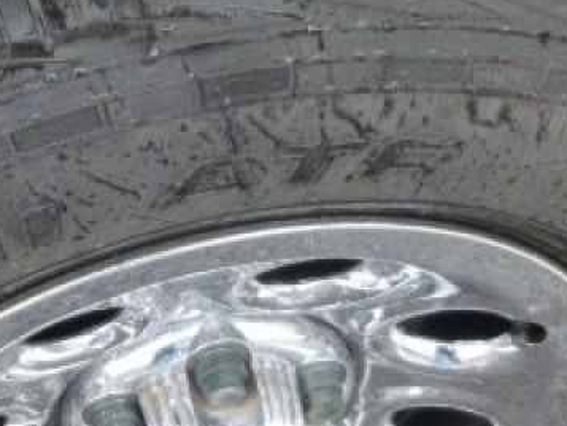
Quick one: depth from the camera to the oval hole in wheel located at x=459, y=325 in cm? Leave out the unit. 136
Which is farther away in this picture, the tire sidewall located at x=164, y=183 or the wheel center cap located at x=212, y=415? wheel center cap
